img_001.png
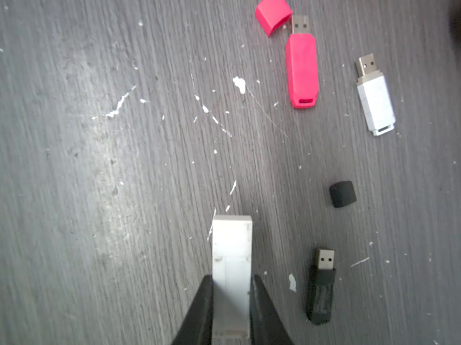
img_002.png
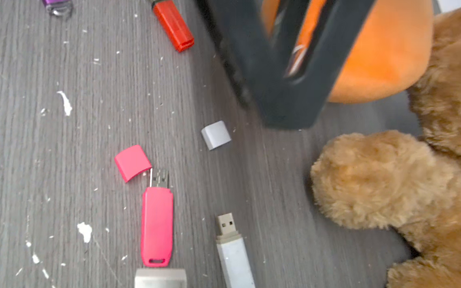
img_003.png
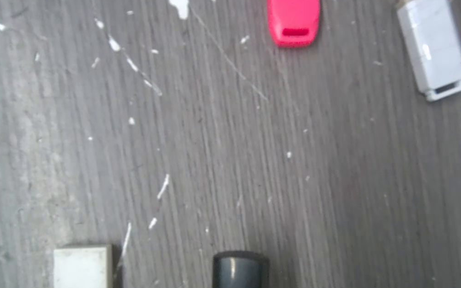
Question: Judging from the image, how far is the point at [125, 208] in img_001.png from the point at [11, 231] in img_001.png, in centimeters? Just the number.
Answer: 6.3

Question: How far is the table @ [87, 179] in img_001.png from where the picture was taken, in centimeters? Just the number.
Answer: 11.9

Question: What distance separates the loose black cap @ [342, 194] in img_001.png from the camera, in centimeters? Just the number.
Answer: 13.5

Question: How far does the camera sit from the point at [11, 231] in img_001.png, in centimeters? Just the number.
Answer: 11.4

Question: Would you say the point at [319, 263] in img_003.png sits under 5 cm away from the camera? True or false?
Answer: false

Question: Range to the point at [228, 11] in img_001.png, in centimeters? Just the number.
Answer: 12.9

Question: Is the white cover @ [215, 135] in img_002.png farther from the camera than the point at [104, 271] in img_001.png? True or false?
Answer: true

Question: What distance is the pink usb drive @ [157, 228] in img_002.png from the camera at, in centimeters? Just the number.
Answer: 15.7

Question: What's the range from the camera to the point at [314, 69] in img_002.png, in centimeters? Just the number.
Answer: 8.5

